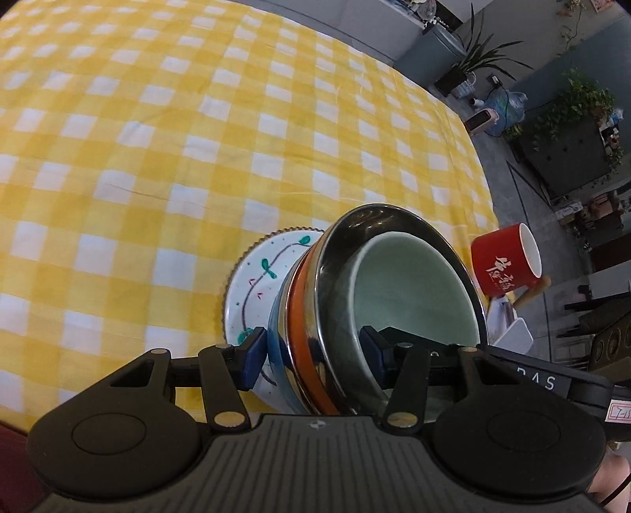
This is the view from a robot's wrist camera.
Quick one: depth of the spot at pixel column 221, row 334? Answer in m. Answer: 0.200 metres
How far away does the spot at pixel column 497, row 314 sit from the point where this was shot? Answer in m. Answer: 0.384 metres
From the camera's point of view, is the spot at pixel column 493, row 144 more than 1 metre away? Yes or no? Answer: Yes
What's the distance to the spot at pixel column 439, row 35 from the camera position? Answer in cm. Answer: 110.4 centimetres
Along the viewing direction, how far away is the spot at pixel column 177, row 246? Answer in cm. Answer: 20.2 centimetres
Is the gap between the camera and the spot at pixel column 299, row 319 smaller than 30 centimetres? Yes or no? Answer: Yes
